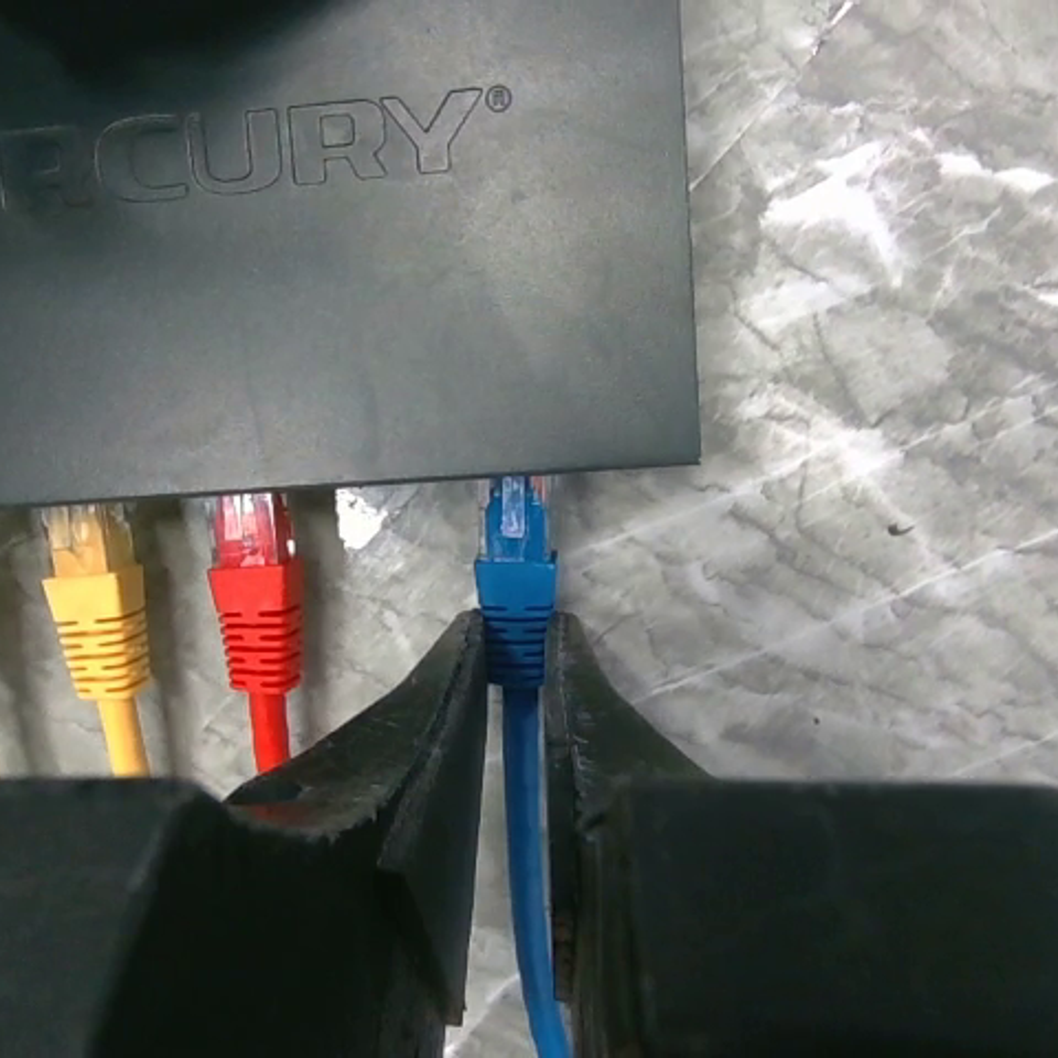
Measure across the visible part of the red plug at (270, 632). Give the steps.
True size ≈ 1.3 cm
Endpoints: (221, 632), (300, 632)
Apparent size = 300 - 221 = 79 px
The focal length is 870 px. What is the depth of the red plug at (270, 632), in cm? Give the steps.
Distance = focal length * true size / apparent size = 870 * 1.3 / 79 = 14.3 cm
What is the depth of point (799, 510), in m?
0.151
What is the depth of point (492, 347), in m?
0.125
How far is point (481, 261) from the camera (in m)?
0.124
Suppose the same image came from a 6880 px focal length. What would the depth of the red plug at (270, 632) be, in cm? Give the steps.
Distance = focal length * true size / apparent size = 6880 * 1.3 / 79 = 113.2 cm
